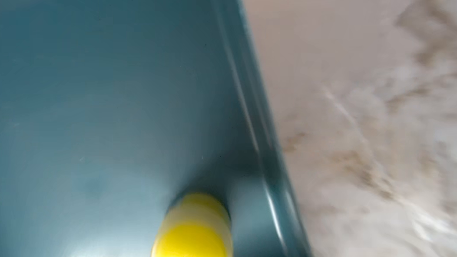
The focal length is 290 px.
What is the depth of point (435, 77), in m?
0.140
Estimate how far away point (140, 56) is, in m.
0.147
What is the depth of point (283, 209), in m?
0.147
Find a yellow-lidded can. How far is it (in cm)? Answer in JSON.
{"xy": [194, 244], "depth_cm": 11.8}
